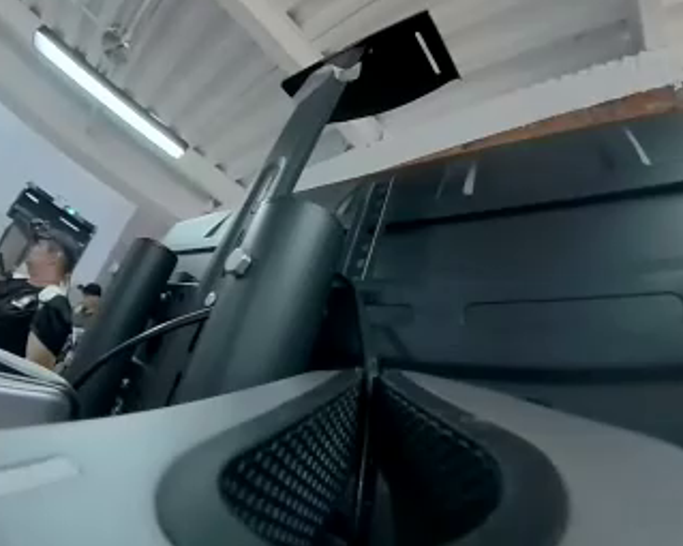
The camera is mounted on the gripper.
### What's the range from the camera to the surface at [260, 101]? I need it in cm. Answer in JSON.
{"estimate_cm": 173.1}

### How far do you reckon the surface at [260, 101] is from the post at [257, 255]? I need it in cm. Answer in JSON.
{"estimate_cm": 192.7}

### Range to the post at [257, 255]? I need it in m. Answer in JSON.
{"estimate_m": 0.144}

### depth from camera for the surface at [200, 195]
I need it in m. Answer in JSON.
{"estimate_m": 2.741}

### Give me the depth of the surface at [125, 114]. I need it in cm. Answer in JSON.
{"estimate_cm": 150.5}

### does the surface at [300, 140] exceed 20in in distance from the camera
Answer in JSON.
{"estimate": false}

